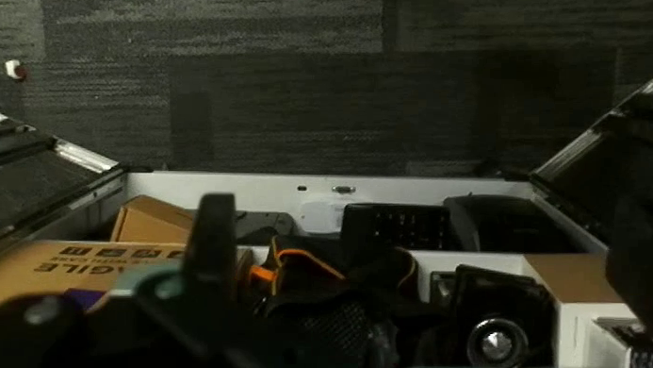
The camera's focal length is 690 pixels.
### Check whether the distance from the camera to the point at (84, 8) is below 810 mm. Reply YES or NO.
NO

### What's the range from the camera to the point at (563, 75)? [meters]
About 1.606 m from the camera.

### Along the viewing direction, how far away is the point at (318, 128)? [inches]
Looks like 65.5 in.

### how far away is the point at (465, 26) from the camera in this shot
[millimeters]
About 1611 mm.

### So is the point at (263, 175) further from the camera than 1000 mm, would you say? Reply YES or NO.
YES

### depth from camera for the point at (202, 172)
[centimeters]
The point at (202, 172) sits about 165.4 cm away.

